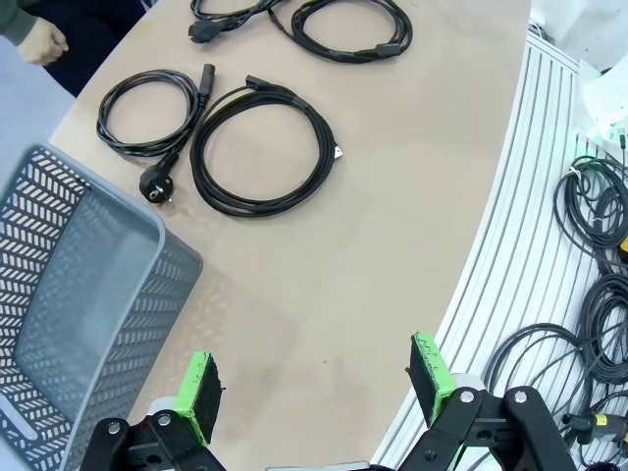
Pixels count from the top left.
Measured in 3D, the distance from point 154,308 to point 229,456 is 189 mm.
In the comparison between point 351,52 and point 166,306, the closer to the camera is point 166,306.
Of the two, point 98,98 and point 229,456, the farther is point 98,98.
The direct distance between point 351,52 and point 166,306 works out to 379 mm.
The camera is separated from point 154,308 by 297 mm.
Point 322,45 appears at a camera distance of 415 mm.
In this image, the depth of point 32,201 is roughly 308 mm.
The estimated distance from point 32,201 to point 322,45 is 410 mm.
